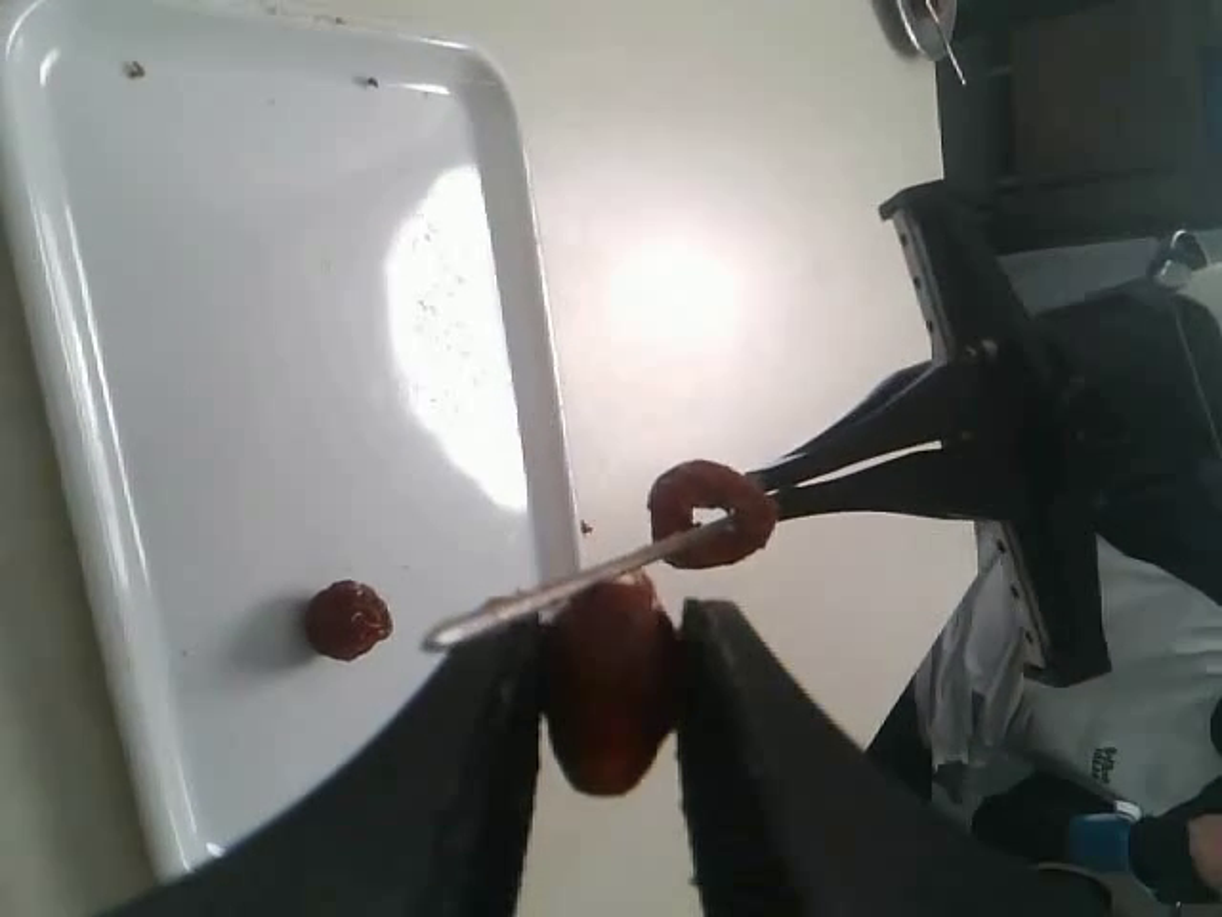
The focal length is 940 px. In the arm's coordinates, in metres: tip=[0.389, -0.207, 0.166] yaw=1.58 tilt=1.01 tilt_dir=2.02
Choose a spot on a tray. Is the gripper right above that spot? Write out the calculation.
Tray: pixel (273, 239)
Spot straight below the gripper: (620, 667)
Offset right in the image ≈ 0.079 m (as if seen from straight overhead; perspective puts the point's pixel left of the landing spot)
Offset up in the image ≈ 0.088 m
Image right, in the arm's axes = (cos(yaw), sin(yaw)) = (cos(1.58), sin(1.58)) = (-0.009, 1.000)
Image up, in the arm's axes = (-sin(yaw), cos(yaw)) = (-1.000, -0.009)
Move = offset right × image right + offset up × image up = 0.079 × (-0.009, 1.000) + 0.088 × (-1.000, -0.009) = (-0.089, 0.078) m
Target = tip + move = (0.389, -0.207) + (-0.089, 0.078) = (0.300, -0.129) m
Distance to move = √((-0.089)² + 0.078²) = 0.118 m
Lined up (within 0.02 m)? 0.118 ≥ 0.02, so no
